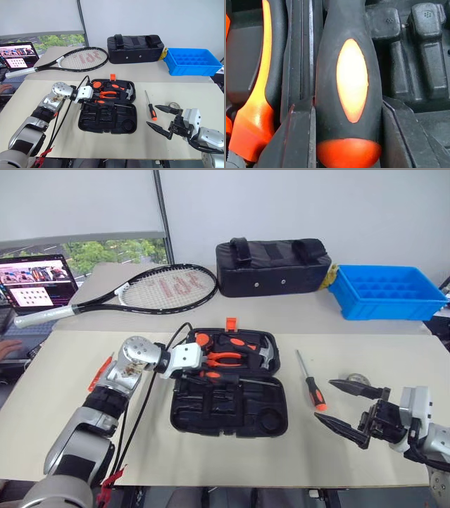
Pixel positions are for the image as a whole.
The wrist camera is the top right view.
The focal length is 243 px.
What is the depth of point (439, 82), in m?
0.11
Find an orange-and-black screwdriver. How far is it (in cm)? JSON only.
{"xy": [349, 84], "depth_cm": 8.1}
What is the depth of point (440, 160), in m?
0.06
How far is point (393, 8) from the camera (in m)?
0.12
